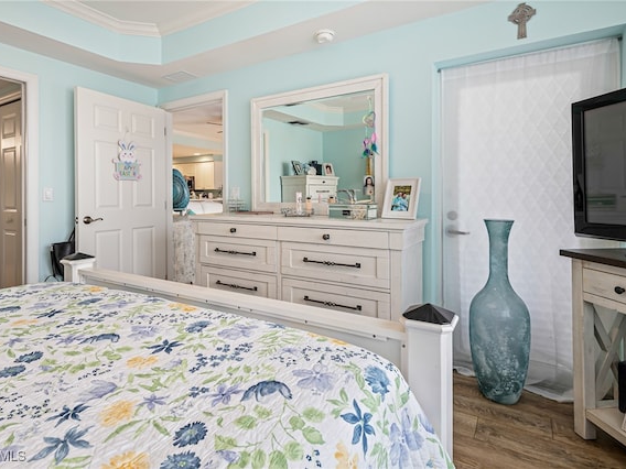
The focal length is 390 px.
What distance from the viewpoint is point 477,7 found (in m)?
2.35

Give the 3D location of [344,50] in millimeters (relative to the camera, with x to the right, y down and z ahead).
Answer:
(227, -1346, 2817)

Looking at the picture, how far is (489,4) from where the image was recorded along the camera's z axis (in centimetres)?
231

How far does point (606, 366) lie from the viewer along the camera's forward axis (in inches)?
70.1

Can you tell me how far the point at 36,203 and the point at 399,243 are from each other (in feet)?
9.40

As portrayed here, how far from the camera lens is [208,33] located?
2962mm

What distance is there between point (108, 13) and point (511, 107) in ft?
9.80

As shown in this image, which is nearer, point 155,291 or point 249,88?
point 155,291

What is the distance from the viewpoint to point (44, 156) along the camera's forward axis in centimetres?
309

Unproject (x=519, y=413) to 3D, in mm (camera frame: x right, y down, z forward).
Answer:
(1055, 916, 2001)

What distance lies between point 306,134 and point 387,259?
130 cm

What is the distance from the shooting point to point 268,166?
125 inches

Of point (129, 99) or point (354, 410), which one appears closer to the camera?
point (354, 410)

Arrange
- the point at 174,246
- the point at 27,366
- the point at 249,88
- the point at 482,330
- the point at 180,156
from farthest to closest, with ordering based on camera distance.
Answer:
the point at 180,156, the point at 174,246, the point at 249,88, the point at 482,330, the point at 27,366

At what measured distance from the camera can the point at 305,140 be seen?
2931mm

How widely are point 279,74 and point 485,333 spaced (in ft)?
7.94

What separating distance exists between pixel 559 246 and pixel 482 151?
725 millimetres

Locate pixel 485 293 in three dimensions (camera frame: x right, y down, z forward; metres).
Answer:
(0.94, 0.32, 2.14)

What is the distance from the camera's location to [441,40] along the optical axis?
8.12ft

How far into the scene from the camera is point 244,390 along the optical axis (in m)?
0.76

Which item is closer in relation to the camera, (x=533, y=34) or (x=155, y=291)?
(x=155, y=291)

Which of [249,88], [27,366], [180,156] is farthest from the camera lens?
[180,156]

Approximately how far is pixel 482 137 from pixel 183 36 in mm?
2433
